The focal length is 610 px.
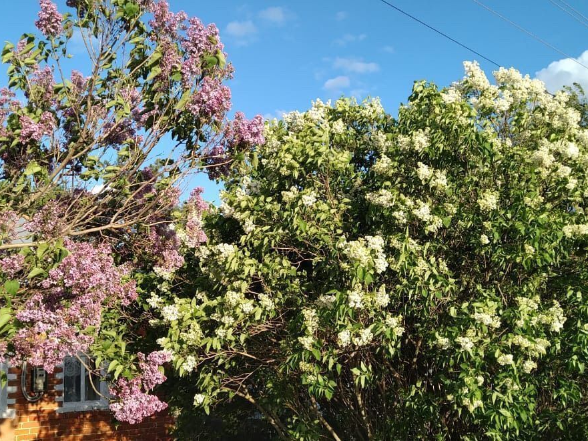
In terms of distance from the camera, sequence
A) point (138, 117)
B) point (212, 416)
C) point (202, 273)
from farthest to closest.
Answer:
point (212, 416) > point (202, 273) > point (138, 117)

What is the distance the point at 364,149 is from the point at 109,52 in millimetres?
3659

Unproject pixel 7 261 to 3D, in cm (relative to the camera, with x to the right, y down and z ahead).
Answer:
(-268, 38, 549)

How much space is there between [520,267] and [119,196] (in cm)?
477

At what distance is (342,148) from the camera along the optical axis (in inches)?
329

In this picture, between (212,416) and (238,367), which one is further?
(212,416)

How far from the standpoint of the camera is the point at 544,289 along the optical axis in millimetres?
7194

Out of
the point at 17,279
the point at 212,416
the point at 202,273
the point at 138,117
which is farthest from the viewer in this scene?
the point at 212,416

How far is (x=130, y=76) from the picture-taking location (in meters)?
6.63

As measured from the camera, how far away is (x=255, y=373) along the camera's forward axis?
29.0ft

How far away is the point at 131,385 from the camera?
285 inches

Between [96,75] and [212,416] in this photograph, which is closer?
[96,75]

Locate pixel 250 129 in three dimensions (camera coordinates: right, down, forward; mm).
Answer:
(-532, -1116, 7364)

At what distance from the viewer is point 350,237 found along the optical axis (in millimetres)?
7752

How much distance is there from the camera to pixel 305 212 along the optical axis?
7169mm

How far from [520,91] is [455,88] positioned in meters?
0.82

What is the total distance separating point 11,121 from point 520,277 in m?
5.98

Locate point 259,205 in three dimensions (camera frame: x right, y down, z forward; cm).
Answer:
(-43, -18, 759)

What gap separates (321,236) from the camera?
22.9ft

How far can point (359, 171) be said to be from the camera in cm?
841

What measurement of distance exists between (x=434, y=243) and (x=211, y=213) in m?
3.02

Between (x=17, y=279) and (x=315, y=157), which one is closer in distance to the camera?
(x=17, y=279)

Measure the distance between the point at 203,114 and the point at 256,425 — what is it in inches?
249
